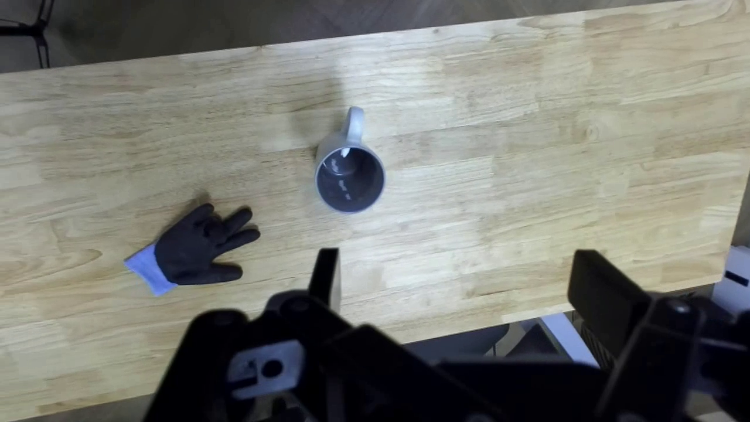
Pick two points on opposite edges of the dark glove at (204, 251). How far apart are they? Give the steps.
Actual size ≈ 18.8 cm
Edge pixels: (152, 291), (251, 217)
Size in the image = √((251 − 152)² + (291 − 217)²) = 124 px
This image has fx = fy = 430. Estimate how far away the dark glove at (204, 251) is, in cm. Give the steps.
Distance from the camera = focal length × actual size / size in the image = 430 × 18.8 / 124 = 65.2 cm
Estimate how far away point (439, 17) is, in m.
1.258
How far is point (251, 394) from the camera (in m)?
0.113
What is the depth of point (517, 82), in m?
0.622
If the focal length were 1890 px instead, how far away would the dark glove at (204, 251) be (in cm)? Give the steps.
Distance from the camera = focal length × actual size / size in the image = 1890 × 18.8 / 124 = 286.5 cm
